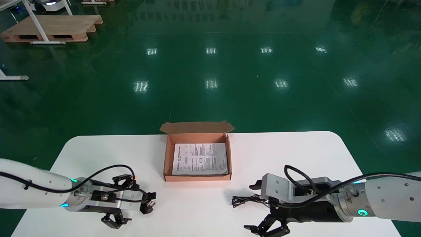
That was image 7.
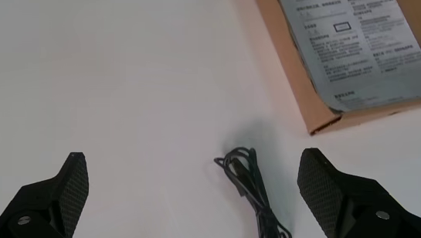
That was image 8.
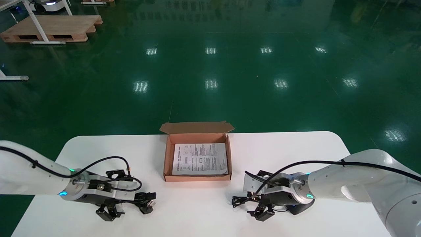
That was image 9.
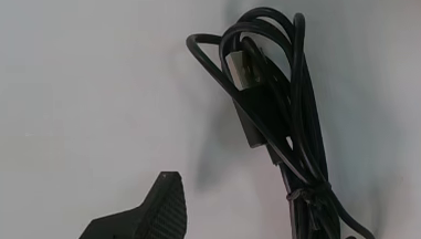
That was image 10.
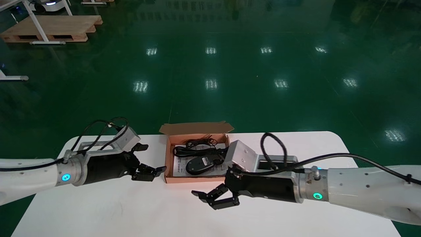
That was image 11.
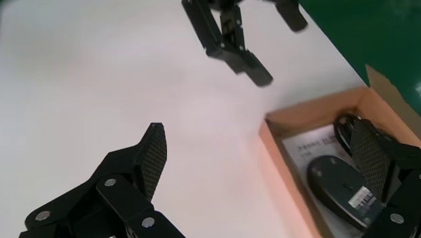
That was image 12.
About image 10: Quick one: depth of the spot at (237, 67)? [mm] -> Estimated at 156 millimeters.
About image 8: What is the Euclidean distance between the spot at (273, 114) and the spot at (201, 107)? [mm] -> My estimate is 76 millimeters.
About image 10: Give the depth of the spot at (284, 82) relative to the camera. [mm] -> 158 millimeters from the camera.
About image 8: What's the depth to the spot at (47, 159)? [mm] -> The depth is 282 millimeters.
